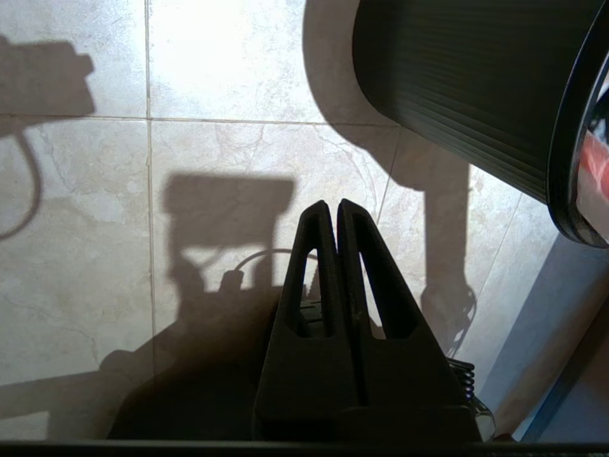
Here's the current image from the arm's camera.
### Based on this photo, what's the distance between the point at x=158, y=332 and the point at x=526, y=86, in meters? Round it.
distance from the point at x=158, y=332 to the point at x=526, y=86 is roughly 0.45 m

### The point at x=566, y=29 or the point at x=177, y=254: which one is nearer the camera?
In the depth comparison of the point at x=566, y=29 and the point at x=177, y=254, the closer one is the point at x=566, y=29.

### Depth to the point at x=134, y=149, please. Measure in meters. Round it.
From the lens, the point at x=134, y=149 is about 0.38 m away.

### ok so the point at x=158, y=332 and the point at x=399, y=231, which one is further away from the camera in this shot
Ranking the point at x=158, y=332 and the point at x=399, y=231 by depth, the farther comes out as the point at x=399, y=231.

